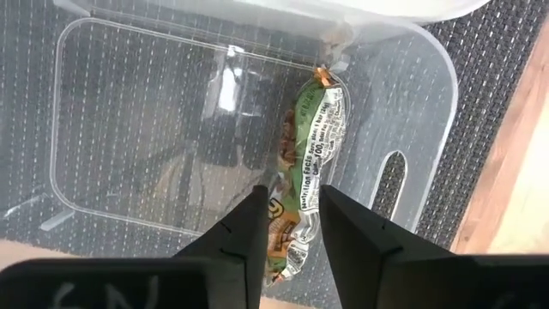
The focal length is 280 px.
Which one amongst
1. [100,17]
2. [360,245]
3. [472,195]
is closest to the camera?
[360,245]

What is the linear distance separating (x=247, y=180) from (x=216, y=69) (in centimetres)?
6.9

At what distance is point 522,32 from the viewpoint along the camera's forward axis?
0.524ft

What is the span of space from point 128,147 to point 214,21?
0.301ft

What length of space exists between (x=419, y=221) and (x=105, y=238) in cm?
20.9

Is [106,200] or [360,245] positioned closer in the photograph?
[360,245]

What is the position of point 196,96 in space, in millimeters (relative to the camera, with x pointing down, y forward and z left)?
(-34, 166, 45)

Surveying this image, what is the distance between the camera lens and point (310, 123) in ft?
0.440

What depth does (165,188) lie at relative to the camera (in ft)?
0.585

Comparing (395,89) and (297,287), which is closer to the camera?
(395,89)

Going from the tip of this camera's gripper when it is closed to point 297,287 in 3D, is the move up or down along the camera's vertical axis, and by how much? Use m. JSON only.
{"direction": "down", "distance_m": 0.075}

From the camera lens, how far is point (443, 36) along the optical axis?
0.161 m

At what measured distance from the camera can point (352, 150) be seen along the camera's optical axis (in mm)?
174

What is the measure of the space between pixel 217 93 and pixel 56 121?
101mm

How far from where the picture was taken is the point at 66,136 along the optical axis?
0.563 feet

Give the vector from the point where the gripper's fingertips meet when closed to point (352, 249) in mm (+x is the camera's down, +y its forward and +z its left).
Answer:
(7, -34, -11)

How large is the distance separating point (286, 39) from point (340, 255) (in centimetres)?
12.2

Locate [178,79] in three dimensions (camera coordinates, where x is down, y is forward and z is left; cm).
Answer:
(-4.3, 16.4, 5.5)

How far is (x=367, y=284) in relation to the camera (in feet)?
0.222

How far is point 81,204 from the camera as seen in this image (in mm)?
181

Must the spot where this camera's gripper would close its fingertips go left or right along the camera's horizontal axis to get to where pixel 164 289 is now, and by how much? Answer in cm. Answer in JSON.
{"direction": "left", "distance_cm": 2.4}

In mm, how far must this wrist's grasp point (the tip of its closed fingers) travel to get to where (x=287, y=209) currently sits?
34

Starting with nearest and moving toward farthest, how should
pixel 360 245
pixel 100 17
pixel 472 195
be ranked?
1. pixel 360 245
2. pixel 100 17
3. pixel 472 195

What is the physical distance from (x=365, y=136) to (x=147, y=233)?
0.508 feet

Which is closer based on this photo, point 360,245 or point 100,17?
point 360,245

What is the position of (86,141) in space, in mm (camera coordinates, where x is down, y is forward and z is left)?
(-7, 172, 116)

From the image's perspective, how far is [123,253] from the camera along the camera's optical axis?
18.9 centimetres
